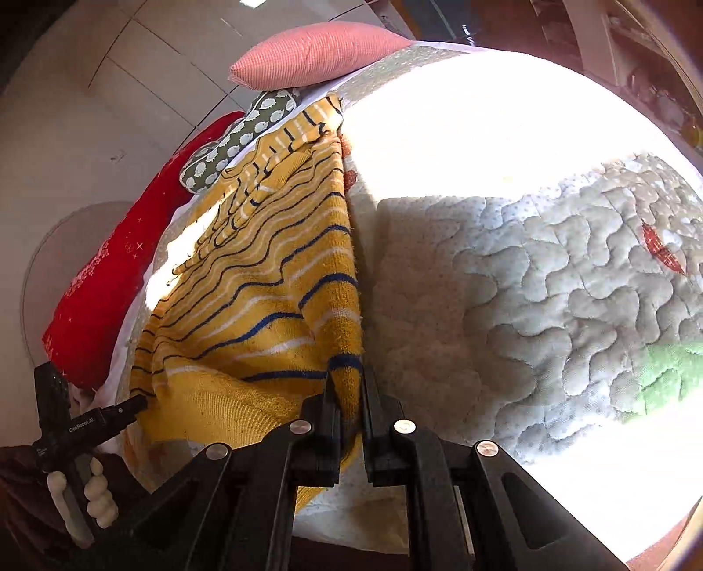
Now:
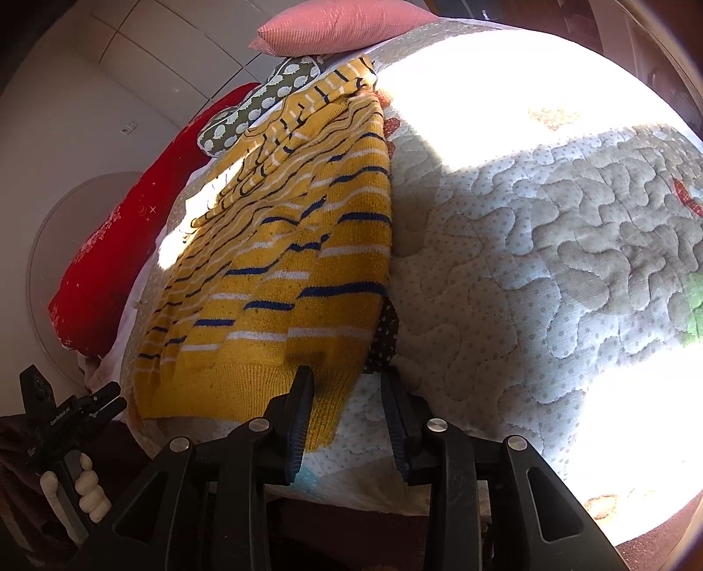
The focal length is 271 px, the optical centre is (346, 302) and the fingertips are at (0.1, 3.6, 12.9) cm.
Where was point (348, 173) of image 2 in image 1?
[311, 234]
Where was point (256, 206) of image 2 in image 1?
[229, 261]
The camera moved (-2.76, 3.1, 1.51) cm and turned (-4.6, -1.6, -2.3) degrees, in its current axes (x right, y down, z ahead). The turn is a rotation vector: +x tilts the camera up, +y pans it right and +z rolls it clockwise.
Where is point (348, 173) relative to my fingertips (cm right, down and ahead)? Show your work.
In image 1: (311, 234)
Lens distortion: too large to triangulate
Estimated depth ≈ 17.5 cm
Right of the camera ≈ 0.1 cm
Down from the camera ≈ -9.1 cm
From the fingertips = (right, down, depth) - fingertips = (0.1, -9.1, 17.5) - (0.1, 3.6, 12.9) = (0.0, -12.7, 4.6) cm
Would the fingertips close on that exact spot? no
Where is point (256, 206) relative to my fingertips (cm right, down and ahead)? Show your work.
In image 1: (229, 261)
Lens distortion: too large to triangulate
Estimated depth ≈ 26.2 cm
Right of the camera ≈ -9.5 cm
Down from the camera ≈ -10.2 cm
From the fingertips = (right, down, depth) - fingertips = (-9.5, -10.2, 26.2) - (0.1, 3.6, 12.9) = (-9.6, -13.8, 13.3) cm
Would the fingertips close on that exact spot? no
